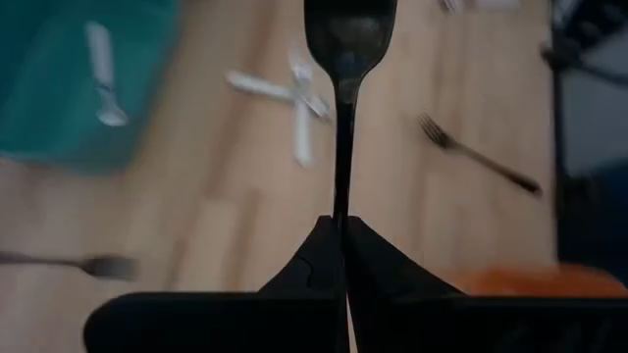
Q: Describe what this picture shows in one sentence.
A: A black gripper holds a dark spoon upright above a wooden surface with scattered dark and pale utensils, a teal container at the upper left and something orange at the lower right.
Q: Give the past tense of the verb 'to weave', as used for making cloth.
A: Wove
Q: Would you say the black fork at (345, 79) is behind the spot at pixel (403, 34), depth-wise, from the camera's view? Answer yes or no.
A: No.
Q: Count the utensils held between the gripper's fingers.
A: Just one
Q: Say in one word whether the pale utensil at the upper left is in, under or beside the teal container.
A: In
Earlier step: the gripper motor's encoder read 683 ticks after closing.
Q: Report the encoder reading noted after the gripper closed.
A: 683 ticks
